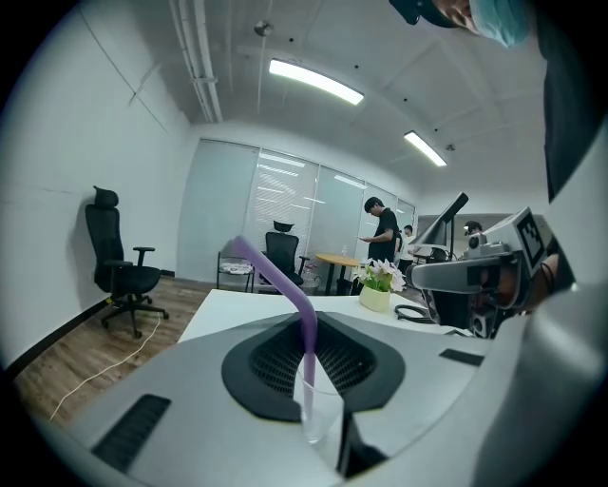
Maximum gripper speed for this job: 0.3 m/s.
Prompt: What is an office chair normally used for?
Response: It is used for sitting on, usually while working at a desk.

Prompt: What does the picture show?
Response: A fisheye view of an office-like room with a gripper in front, a bent purple tube, potted flowers on a white table, office chairs and a few people.

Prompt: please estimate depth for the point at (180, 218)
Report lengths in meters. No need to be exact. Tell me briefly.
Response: 1.9 meters, roughly.

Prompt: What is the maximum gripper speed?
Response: The maximum gripper speed is 0.3 m/s.

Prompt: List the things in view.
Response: Purple tube, flowers, white table, office chairs, ceiling lights, people.

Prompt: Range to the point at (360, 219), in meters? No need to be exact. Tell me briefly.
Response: 2.9 meters or so.

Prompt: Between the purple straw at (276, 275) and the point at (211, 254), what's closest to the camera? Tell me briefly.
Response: Looks like the purple straw at (276, 275).

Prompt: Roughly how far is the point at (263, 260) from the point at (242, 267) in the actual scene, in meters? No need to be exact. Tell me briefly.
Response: 1.9 meters or so.

